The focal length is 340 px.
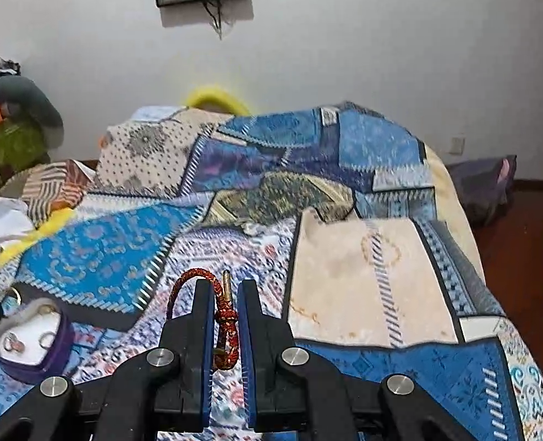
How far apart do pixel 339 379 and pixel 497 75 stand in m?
1.853

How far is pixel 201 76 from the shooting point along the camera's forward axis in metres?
1.444

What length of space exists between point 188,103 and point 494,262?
1.533 meters

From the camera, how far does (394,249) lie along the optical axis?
399 mm

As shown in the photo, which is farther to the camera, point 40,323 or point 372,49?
point 372,49

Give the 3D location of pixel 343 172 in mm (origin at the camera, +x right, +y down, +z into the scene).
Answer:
(148, -96, 681)

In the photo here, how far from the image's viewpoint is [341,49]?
4.415ft

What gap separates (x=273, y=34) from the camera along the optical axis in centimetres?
132.8

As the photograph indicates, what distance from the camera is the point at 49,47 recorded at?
1.323 m

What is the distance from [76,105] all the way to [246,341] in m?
1.862

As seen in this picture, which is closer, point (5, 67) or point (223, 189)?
point (223, 189)

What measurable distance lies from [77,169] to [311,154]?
79.7cm

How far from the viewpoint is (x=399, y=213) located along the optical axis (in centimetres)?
59.4

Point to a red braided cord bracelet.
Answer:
(225, 328)

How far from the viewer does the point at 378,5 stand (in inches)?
47.95

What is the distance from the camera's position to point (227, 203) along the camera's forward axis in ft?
1.816

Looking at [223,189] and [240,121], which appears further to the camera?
[240,121]

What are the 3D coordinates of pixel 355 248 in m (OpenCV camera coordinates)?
(0.098, 0.032, 0.388)
